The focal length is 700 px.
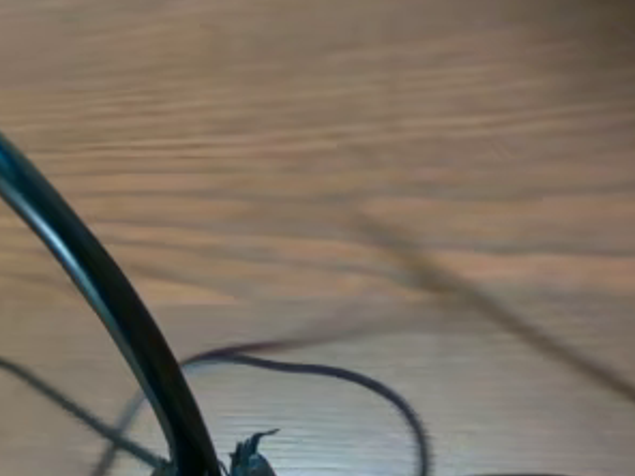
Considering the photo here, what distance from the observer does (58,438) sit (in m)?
0.369

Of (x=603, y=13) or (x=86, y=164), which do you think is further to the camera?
(x=86, y=164)

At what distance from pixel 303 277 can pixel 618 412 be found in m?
0.152

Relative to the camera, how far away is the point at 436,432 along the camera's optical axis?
338 millimetres

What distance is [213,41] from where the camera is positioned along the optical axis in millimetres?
381

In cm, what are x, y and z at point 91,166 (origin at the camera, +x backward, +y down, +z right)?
(-38.5, -4.1, -13.0)

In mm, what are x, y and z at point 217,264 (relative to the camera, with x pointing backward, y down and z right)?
(-366, 14, -54)

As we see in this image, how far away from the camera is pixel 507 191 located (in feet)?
1.138

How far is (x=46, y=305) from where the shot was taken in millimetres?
380

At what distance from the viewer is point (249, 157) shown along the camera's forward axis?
1.214 feet

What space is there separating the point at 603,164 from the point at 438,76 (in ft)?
0.279

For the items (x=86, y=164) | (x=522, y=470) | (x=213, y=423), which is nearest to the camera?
(x=522, y=470)

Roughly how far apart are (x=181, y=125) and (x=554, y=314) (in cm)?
20.9

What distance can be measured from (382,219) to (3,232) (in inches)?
8.66

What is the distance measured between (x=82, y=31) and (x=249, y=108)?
0.117m

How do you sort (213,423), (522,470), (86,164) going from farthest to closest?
1. (86,164)
2. (213,423)
3. (522,470)

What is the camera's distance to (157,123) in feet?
1.252

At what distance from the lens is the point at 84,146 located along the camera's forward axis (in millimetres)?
388

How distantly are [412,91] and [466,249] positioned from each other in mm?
83

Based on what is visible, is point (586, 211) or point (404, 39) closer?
point (586, 211)

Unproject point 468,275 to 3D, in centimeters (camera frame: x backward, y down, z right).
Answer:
(-34.5, 1.8, 6.9)

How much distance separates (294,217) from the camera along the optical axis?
0.362 m

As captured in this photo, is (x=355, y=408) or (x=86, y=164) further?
(x=86, y=164)
